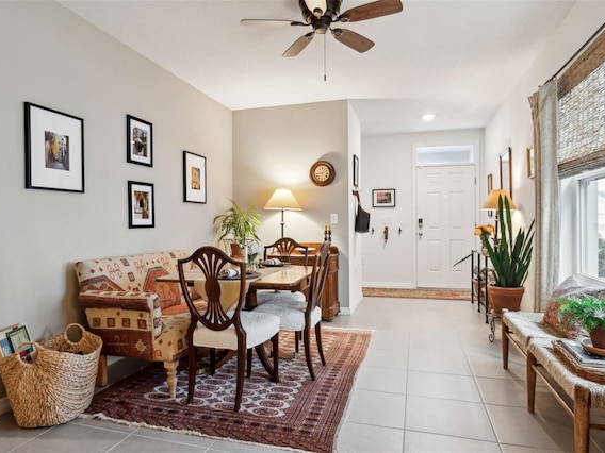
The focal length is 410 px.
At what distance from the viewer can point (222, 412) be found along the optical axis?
7.59 ft

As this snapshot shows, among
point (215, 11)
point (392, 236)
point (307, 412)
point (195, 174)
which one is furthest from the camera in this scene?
point (392, 236)

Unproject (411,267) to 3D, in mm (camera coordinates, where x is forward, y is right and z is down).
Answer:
(6786, 1806, 680)

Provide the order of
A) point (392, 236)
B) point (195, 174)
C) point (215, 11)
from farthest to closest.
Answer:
point (392, 236), point (195, 174), point (215, 11)

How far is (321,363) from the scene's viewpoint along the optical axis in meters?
3.11

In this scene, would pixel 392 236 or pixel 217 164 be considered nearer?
pixel 217 164

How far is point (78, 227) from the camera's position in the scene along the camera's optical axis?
2.79 meters

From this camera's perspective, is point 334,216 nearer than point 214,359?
No

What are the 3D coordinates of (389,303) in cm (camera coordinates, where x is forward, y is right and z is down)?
(549, 116, 104)

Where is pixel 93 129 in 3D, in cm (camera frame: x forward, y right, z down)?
(294, -154, -72)

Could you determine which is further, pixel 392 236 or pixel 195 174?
pixel 392 236

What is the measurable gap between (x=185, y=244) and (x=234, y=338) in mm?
1983

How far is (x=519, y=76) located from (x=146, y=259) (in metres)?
3.92

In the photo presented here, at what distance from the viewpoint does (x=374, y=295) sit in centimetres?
611

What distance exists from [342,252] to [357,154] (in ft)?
4.90

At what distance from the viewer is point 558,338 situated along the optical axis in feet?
7.61

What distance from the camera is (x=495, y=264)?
3.60m

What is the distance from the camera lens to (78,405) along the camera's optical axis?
2224 millimetres

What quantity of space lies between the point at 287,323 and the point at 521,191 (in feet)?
9.40

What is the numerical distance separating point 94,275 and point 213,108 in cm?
264

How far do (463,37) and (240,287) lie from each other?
260 centimetres

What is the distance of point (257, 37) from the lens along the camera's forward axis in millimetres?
3120

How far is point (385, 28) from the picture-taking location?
3031mm
